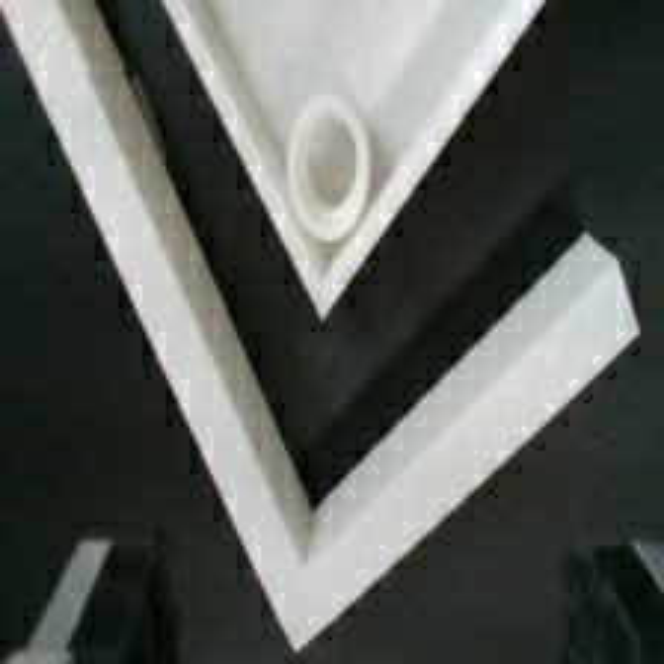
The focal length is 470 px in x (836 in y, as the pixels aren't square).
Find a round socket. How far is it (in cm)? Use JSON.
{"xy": [327, 155], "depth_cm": 21.0}
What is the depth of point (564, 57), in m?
0.198
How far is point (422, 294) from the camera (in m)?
0.219
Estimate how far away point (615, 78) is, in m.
0.198
